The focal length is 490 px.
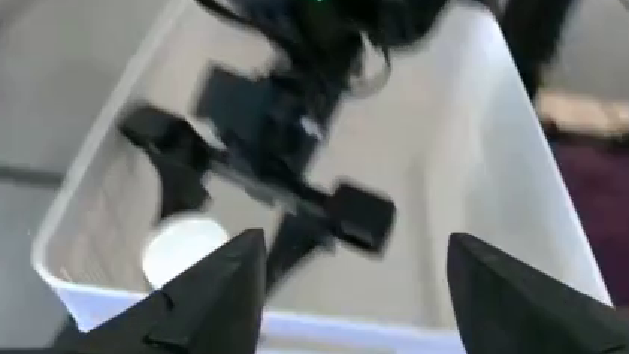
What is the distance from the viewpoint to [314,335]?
0.25 m

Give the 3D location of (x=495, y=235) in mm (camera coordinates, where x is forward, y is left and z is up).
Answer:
(410, -154, -50)

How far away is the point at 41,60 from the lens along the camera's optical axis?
1.97 meters

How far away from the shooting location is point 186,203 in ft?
1.05

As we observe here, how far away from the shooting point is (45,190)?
60.89 inches

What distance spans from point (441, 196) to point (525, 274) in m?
0.47

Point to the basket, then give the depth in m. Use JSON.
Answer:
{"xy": [495, 94], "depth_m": 0.443}

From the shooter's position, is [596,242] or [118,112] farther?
[596,242]

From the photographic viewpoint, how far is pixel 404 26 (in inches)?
12.26

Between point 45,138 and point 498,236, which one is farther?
point 45,138

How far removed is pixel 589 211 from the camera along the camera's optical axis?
527 millimetres

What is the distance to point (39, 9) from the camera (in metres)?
2.22

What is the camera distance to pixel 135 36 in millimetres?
2169

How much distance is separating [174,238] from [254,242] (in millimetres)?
220

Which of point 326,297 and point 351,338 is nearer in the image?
point 351,338

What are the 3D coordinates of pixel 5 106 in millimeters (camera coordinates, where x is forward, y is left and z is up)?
(1756, 1125, 256)

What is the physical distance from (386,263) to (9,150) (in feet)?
5.12
